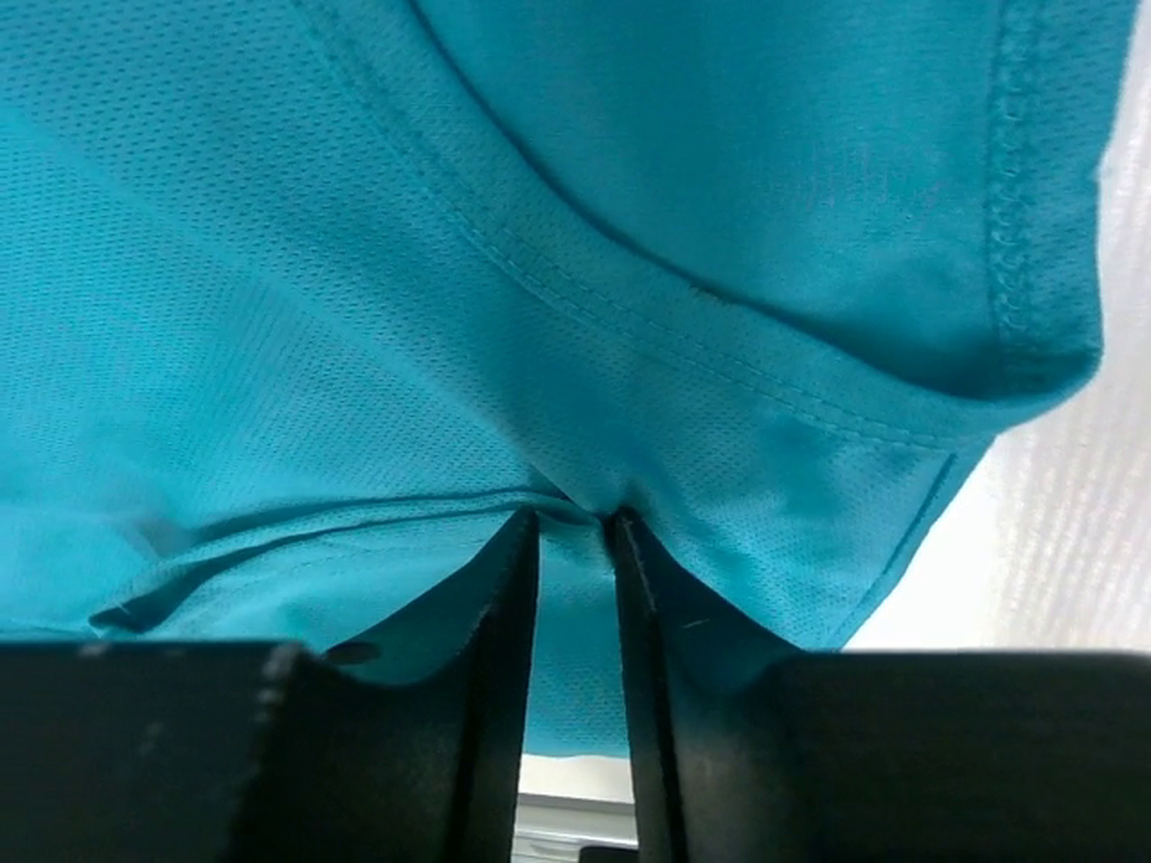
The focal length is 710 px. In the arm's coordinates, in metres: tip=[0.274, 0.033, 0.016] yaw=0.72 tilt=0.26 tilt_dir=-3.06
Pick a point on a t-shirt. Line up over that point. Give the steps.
T-shirt: at (450, 270)
Spot straight below the gripper: (578, 515)
Offset right in the picture ≈ -0.019 m
Offset up in the picture ≈ 0.059 m
Picture right, in the arm's axes = (cos(yaw), sin(yaw)) = (cos(0.72), sin(0.72)) = (0.752, 0.659)
Picture up, in the arm's axes = (-sin(yaw), cos(yaw)) = (-0.659, 0.752)
Move = offset right × picture right + offset up × picture up = -0.019 × (0.752, 0.659) + 0.059 × (-0.659, 0.752) = (-0.053, 0.032) m
New position = tip + move = (0.274, 0.033) + (-0.053, 0.032) = (0.221, 0.065) m
Distance to move = √((-0.053)² + 0.032²) = 0.062 m
Lined up to begin with (within 0.02 m)? 0.062 ≥ 0.02, so no
